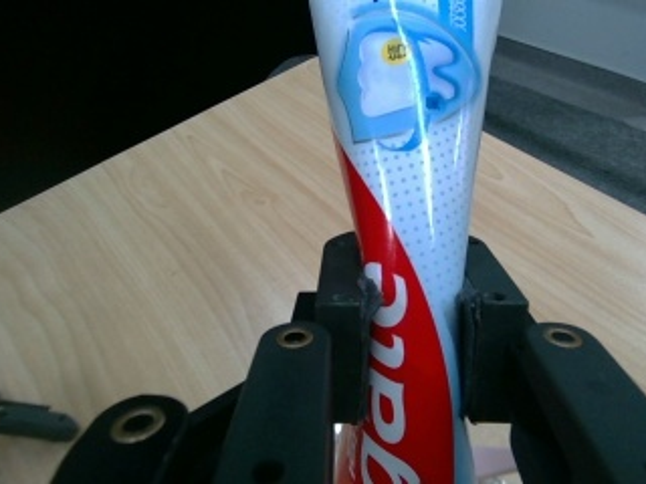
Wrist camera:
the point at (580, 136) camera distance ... 123.7 cm
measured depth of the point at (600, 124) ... 125.5 cm
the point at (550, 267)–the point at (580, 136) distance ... 116.8 cm
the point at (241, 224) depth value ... 36.8 cm
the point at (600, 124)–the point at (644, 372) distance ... 128.2 cm
